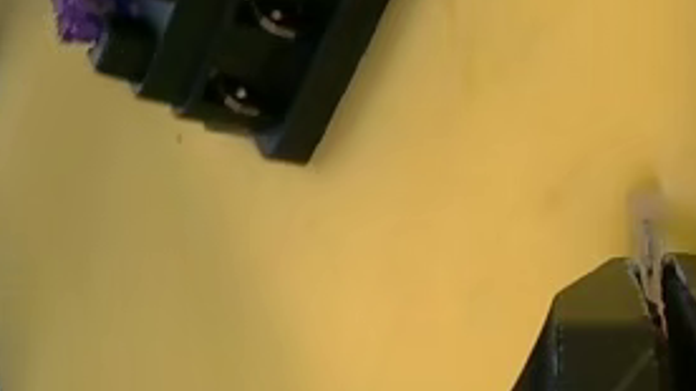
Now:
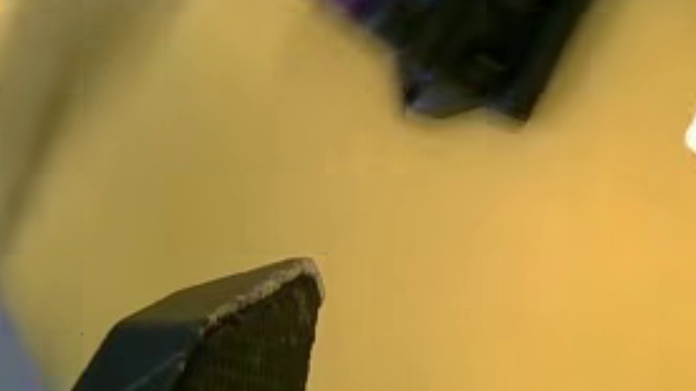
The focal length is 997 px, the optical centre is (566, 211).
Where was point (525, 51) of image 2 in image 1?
[294, 80]
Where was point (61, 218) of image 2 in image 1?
out of view
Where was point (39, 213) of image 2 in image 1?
out of view
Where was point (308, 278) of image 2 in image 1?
on the gripper
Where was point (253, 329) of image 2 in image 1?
on the gripper
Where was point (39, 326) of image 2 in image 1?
out of view
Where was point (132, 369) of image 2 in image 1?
on the gripper
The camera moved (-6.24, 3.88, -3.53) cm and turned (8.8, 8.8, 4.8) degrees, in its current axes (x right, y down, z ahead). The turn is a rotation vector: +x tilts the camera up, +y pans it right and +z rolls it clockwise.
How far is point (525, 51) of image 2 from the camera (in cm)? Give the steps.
Same point in image 1: (294, 80)
Lens distortion: small
Without the rotation = (294, 80) rotated by (-8.8, -8.8, -4.8) degrees = (119, 262)
Disparity in x = 119 - 525 = -406 px
Pixels from centre = 119 - 566 = -447 px
Depth = (focal length · move right - pixels from centre · move ahead) / disparity = (997 · (-6.24) - (-447) · (-3.53)) / (-406) = (-6221.28 - 1577.91) / (-406) = -7799.19 / (-406) = 19.2 cm
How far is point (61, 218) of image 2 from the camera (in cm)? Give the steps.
Same point in image 1: out of view, so can't triangulate
Estimated depth ≈ 30.8 cm
